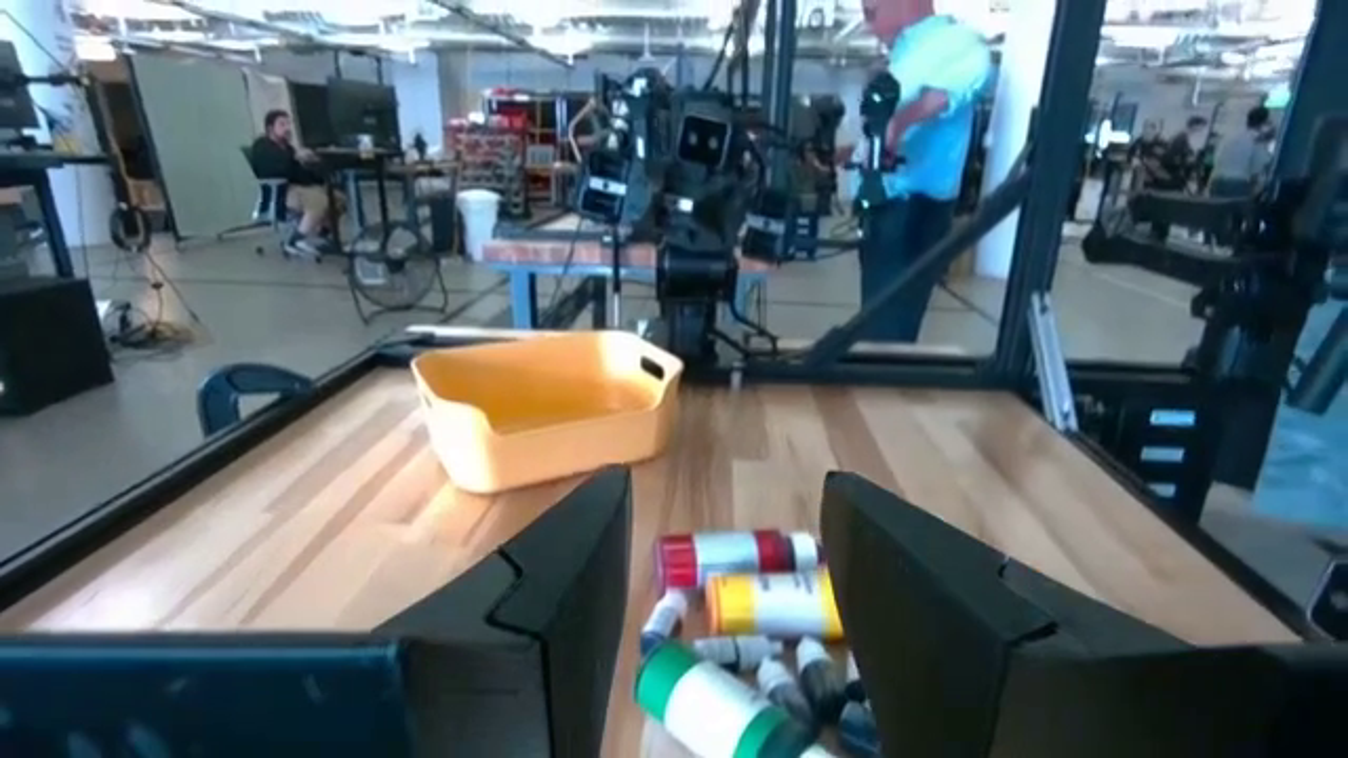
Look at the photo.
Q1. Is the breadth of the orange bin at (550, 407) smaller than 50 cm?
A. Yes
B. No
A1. A

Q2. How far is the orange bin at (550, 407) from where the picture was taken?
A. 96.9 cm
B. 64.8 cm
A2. B

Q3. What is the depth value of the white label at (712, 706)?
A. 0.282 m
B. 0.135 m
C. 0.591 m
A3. A

